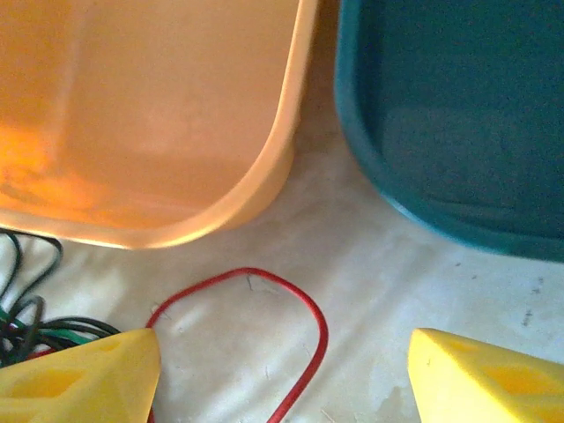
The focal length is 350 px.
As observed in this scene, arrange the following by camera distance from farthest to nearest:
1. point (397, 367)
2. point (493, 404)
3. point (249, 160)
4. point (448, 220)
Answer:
point (249, 160) > point (397, 367) > point (448, 220) > point (493, 404)

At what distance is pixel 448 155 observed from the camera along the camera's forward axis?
15.2 centimetres

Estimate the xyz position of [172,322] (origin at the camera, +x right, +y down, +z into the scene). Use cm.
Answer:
(-5.3, 5.2, 16.7)

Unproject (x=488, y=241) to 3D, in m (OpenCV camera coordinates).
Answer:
(0.053, 0.007, 0.089)

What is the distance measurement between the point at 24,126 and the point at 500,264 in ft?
0.786

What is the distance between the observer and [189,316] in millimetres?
165

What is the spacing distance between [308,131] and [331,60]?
38 mm

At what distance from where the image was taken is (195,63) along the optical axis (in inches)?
7.14

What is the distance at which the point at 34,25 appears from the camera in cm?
18.0

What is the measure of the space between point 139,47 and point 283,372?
184mm

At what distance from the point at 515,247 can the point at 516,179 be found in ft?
0.245

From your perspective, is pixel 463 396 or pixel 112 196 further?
pixel 112 196

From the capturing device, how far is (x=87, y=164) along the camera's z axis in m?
0.185

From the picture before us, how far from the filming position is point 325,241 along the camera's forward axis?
15.9 cm

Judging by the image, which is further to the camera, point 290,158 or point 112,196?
point 112,196

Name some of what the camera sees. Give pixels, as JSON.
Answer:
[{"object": "red wire", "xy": [264, 278]}]

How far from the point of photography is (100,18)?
0.196 m

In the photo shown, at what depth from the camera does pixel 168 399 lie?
16.1 centimetres
